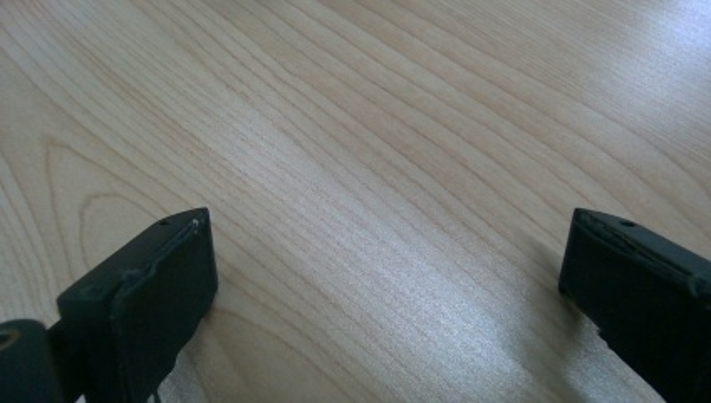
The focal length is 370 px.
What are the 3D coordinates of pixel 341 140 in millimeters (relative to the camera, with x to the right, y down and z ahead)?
(-4, -20, 119)

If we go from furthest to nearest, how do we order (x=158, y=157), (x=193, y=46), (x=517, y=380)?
(x=193, y=46), (x=158, y=157), (x=517, y=380)

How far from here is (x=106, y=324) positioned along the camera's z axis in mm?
53

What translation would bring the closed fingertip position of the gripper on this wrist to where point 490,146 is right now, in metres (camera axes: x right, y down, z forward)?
(0.035, -0.024, 0.005)

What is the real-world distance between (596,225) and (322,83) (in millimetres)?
95

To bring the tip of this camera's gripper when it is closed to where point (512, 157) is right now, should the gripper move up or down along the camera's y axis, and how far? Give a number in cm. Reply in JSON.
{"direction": "up", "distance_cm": 2.1}

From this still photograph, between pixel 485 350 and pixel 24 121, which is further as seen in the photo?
pixel 24 121

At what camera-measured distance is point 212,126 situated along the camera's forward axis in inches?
4.81

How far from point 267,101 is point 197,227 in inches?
2.55

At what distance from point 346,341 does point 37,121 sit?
0.127 m

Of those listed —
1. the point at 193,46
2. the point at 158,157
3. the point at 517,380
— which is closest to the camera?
the point at 517,380

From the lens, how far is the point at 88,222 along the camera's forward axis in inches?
4.20

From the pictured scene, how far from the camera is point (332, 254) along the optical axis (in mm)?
102

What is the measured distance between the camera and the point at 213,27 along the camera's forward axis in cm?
14.4

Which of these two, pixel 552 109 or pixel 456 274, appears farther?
pixel 552 109

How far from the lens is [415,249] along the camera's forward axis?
102 millimetres

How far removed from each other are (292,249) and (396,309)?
33mm

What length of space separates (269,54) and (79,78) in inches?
2.74

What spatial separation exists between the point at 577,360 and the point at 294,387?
0.070 m

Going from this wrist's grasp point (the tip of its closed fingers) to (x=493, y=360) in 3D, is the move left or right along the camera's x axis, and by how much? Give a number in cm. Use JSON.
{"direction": "right", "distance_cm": 2.5}

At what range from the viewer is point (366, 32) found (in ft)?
0.467

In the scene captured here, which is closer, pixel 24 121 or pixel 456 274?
pixel 456 274

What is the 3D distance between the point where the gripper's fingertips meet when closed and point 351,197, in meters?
0.013

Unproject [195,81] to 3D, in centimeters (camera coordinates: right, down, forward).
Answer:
(-5.8, -4.3, 13.2)

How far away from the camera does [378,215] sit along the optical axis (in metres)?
0.107

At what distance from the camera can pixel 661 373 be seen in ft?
0.203

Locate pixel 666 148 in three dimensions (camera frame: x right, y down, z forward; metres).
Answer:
(0.101, -0.017, 0.117)
